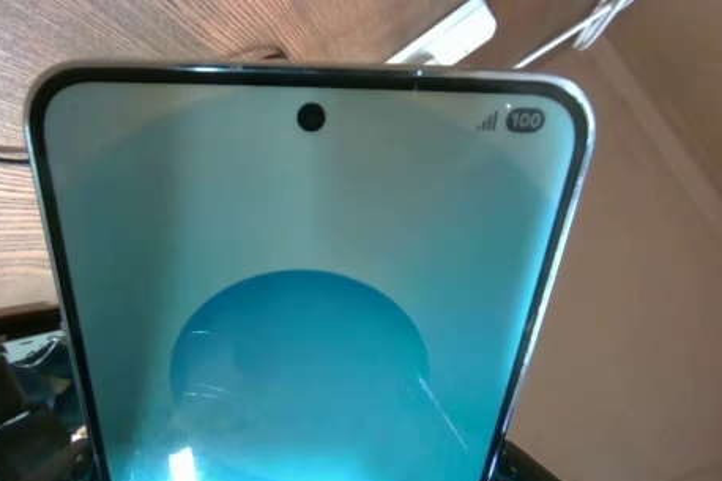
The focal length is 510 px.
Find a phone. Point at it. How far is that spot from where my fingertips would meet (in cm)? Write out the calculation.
Where the fingertips would meet: pixel (289, 466), depth ~ 9.5 cm
Phone: pixel (309, 218), depth ~ 7.2 cm
Ahead = object depth - fingertip depth = 7.2 - 9.5 = -2.3 cm
Right of the fingertips ~ 0.3 cm
Down from the fingertips ~ -4.3 cm
Distance = sqrt(ahead**2 + right**2 + down**2) = sqrt((-2.3)**2 + 0.3**2 + (-4.3)**2) = 4.9 cm
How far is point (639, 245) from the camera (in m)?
0.763
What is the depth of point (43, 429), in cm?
46.1
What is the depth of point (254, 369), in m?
0.084
